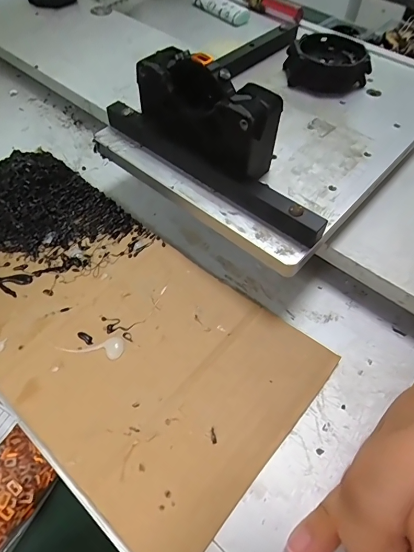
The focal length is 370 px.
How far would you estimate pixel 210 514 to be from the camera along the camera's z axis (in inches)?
5.90

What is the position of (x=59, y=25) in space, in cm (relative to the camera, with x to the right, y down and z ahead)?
(-13.9, -23.5, 35.2)

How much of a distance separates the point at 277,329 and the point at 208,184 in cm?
8.7

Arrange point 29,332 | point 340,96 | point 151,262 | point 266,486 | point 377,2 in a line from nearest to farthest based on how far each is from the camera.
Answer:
point 266,486
point 29,332
point 151,262
point 340,96
point 377,2

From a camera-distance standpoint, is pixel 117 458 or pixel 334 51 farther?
pixel 334 51

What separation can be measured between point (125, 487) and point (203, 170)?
15.7 cm

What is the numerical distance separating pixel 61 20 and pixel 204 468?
40.7 centimetres

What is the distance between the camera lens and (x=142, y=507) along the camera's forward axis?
15.1cm

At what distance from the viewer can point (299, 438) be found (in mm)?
169

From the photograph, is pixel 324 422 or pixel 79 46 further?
pixel 79 46

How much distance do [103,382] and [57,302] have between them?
0.053m

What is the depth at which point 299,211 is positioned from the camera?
17.7 centimetres

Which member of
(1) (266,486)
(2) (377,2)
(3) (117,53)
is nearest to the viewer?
(1) (266,486)

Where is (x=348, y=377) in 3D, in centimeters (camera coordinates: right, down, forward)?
(7.1, 5.1, 18.6)

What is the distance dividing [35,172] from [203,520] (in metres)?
0.212

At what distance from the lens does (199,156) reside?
0.205 meters

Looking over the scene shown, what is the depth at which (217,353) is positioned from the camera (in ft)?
0.615

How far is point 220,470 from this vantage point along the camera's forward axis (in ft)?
0.519

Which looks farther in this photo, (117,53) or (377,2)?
(377,2)

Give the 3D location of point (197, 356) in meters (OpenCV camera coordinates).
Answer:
(-0.005, 0.040, 0.186)

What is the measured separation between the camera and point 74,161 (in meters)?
0.278

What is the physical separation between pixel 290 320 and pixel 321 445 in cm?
6.4

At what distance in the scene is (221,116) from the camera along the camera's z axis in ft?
0.597
